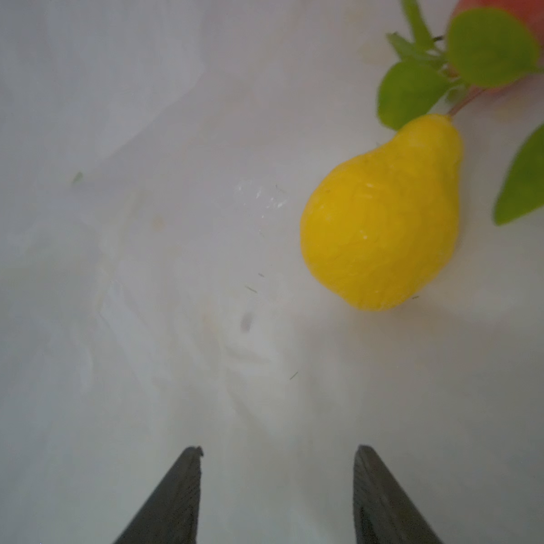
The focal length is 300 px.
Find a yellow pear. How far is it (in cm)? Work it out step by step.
Location: (380, 218)
Endpoints: (356, 156), (431, 279)
Apparent size = √((431 − 356)² + (279 − 156)²) = 144 px
Actual size ≈ 5.4 cm
Depth = focal length × actual size ÷ apparent size = 300 × 5.4 ÷ 144 = 11.2 cm
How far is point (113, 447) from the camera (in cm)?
22.8
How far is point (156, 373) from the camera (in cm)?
21.7
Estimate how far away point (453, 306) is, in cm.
11.9
